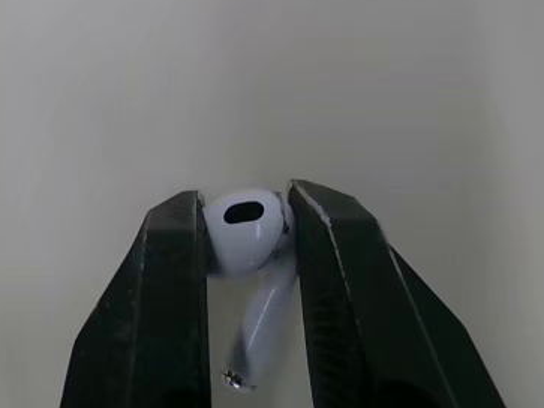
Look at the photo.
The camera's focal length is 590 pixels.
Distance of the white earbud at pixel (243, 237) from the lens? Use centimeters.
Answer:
~9.3 cm
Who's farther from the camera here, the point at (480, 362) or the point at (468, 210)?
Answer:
The point at (468, 210)
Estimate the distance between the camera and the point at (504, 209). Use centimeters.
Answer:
~12.4 cm
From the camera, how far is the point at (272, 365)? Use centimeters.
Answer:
~10.9 cm
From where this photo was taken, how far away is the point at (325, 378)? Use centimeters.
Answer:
~7.8 cm
